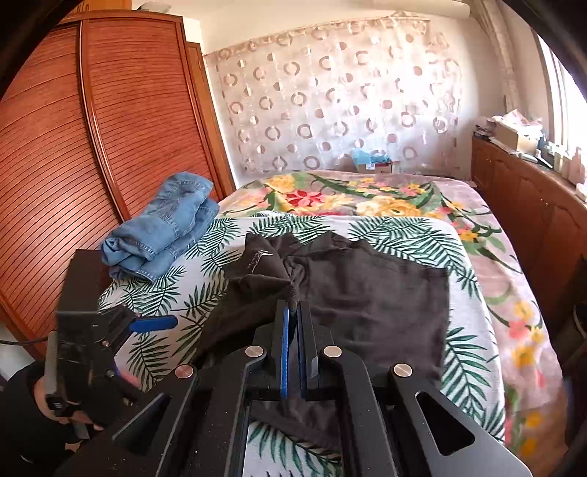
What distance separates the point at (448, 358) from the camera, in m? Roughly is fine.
0.14
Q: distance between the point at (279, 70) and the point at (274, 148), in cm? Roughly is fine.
76
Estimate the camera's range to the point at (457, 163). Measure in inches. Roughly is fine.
58
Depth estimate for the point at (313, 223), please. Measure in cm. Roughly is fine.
38
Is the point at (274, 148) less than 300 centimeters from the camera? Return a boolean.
true
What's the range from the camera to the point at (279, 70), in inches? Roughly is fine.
60
